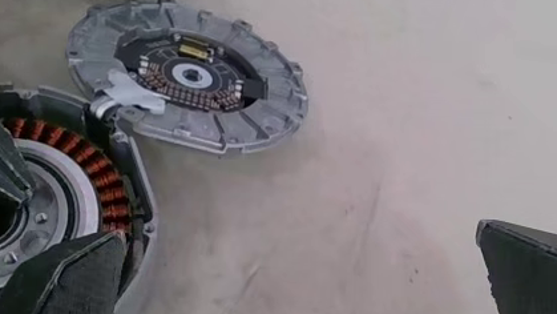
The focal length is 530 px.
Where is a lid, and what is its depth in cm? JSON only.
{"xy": [188, 76], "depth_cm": 16.0}
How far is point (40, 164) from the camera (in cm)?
12.7
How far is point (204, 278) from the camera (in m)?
0.146
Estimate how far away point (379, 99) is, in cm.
20.3
